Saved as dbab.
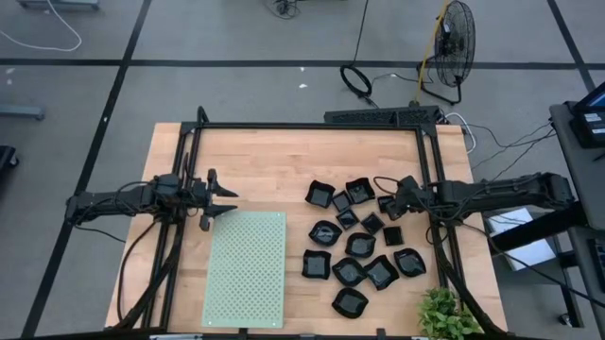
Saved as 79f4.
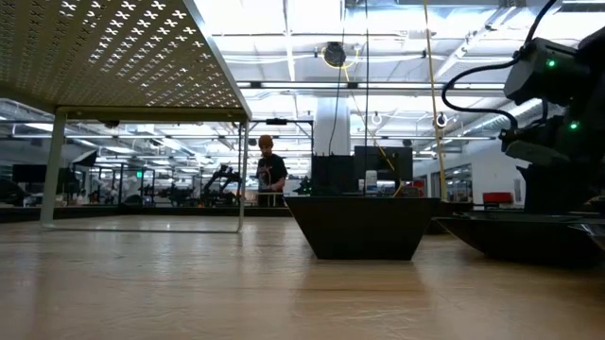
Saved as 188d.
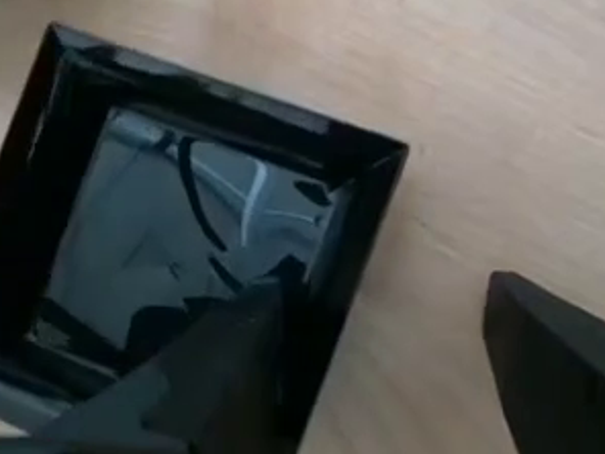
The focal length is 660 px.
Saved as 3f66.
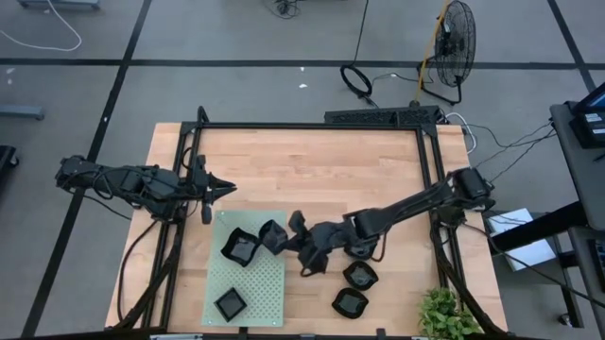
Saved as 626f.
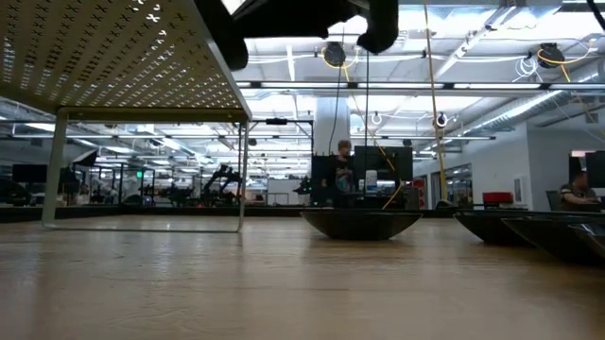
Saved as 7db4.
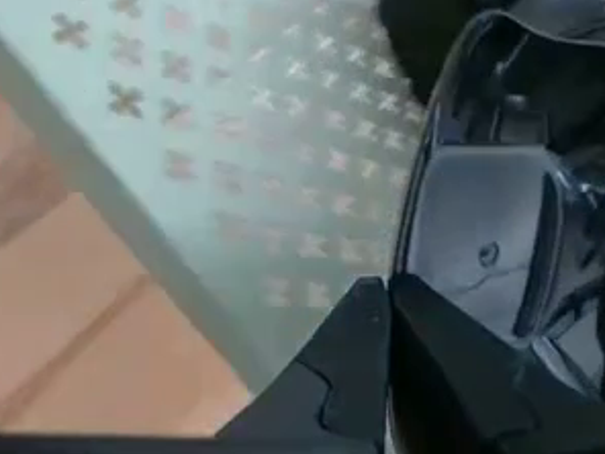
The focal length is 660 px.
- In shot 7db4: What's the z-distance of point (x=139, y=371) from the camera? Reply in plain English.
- Looks like 10.2 inches.
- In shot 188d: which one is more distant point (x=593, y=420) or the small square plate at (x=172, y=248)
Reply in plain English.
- The small square plate at (x=172, y=248) is further away.
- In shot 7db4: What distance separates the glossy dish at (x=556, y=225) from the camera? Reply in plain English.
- Somewhere near 5.2 inches.
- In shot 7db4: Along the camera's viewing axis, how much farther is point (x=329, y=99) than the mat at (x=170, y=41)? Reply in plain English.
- That's about 1.1 inches.
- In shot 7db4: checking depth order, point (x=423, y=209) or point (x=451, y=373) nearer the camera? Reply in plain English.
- Point (x=451, y=373) is in front.
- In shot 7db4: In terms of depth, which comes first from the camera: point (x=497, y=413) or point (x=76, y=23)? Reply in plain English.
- Point (x=497, y=413), by the look of it.
